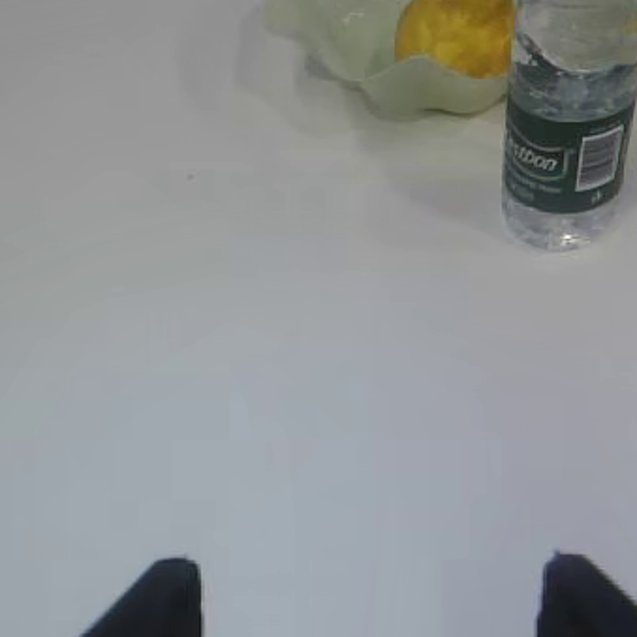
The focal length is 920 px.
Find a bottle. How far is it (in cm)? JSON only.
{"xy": [568, 111], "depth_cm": 40.4}
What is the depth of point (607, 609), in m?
0.102
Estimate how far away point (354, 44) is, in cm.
60.1
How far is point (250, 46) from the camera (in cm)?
61.8
